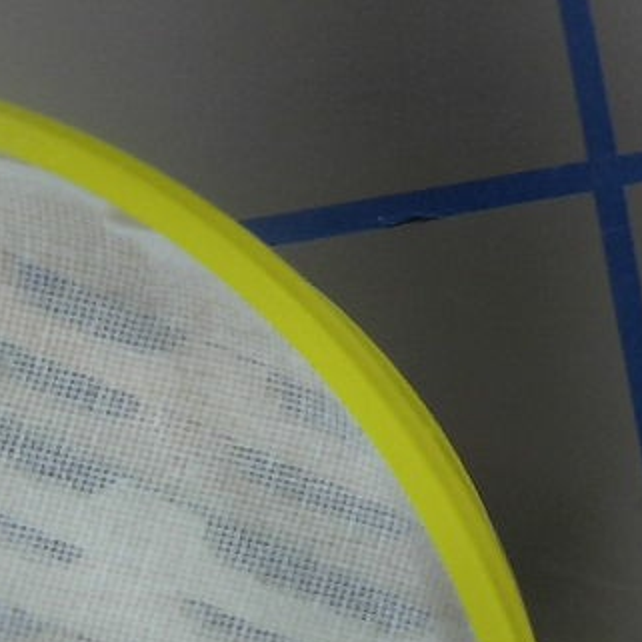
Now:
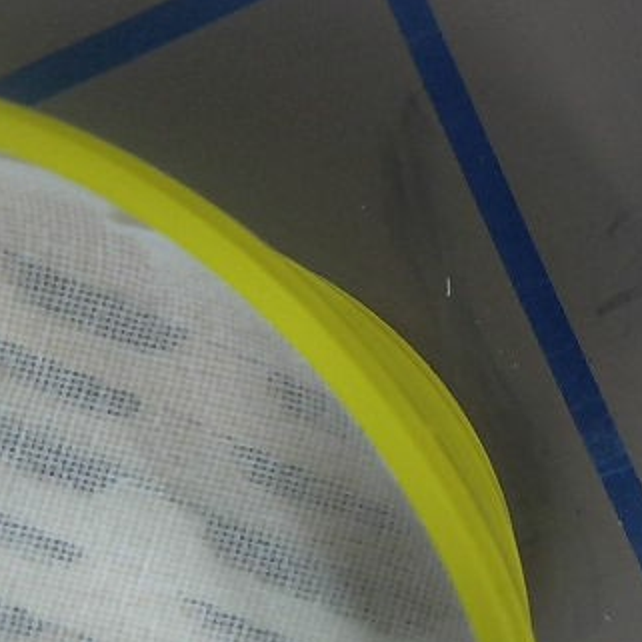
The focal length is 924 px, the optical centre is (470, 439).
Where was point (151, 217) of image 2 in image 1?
moved
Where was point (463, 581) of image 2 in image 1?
moved
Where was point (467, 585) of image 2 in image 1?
moved
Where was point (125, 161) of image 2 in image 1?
moved
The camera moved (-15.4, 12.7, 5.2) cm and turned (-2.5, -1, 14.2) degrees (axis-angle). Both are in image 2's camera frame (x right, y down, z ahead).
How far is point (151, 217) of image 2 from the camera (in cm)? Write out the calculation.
Same point in image 1: it moved, so can't triangulate
Depth by eye ≈ 12.2 cm
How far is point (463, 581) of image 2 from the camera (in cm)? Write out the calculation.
Same point in image 1: it moved, so can't triangulate
Depth by eye ≈ 12.6 cm
